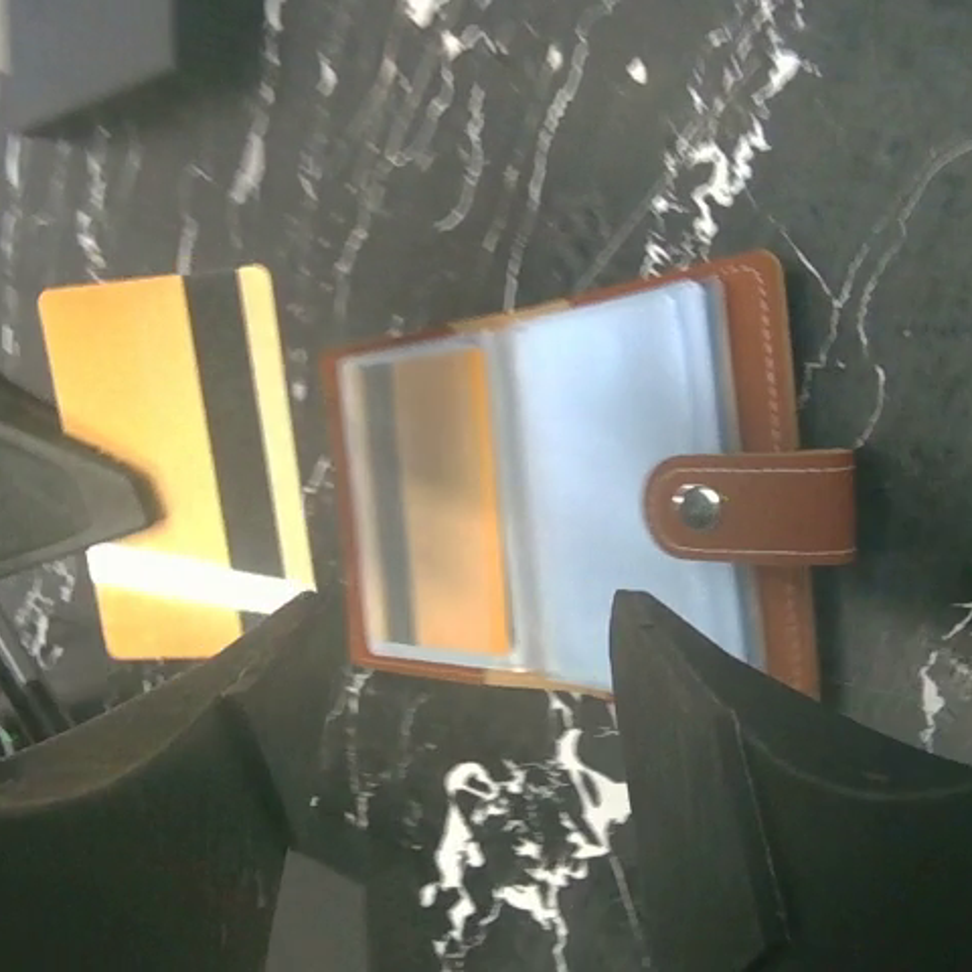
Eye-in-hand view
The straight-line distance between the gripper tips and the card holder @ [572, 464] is 3.1 in.
